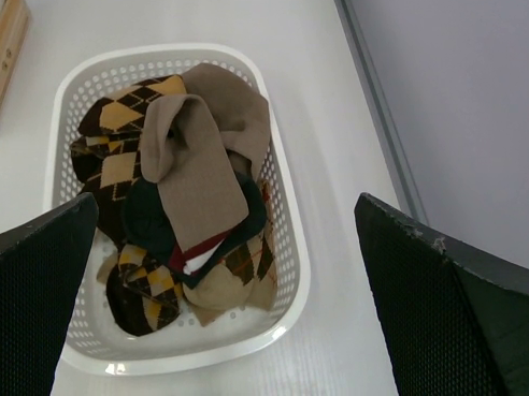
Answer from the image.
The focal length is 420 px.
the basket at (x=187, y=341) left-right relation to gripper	left
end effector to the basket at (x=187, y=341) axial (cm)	3.5
